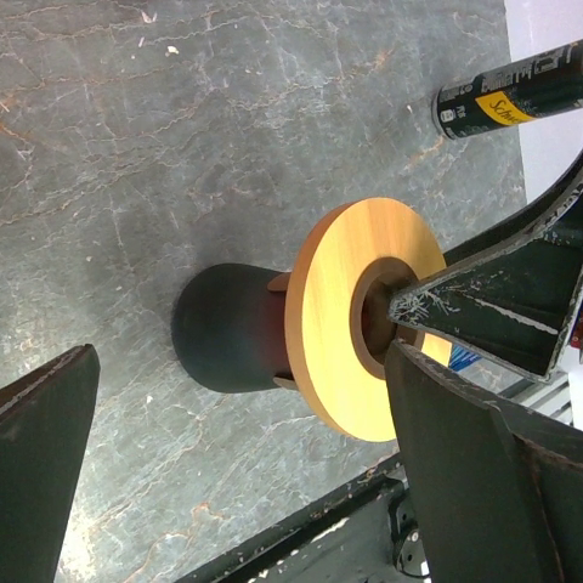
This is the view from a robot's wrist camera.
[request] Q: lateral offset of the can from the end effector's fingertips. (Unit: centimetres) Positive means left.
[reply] -26.7
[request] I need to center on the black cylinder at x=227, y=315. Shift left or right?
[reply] left
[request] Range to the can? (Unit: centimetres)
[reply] 45.0
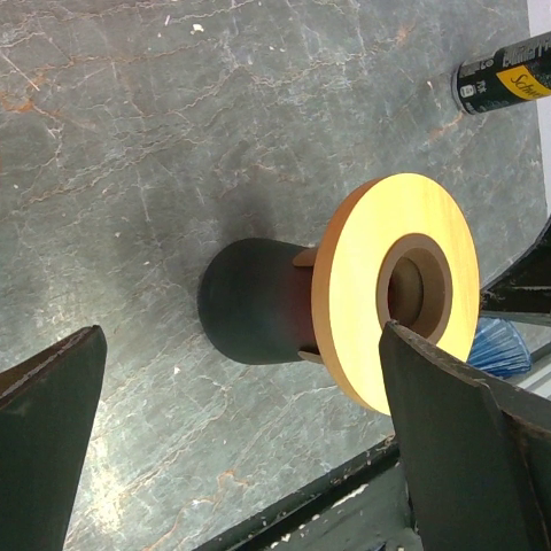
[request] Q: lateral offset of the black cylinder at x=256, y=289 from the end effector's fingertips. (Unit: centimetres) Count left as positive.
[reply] -0.7
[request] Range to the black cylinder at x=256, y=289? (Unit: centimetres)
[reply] 29.9
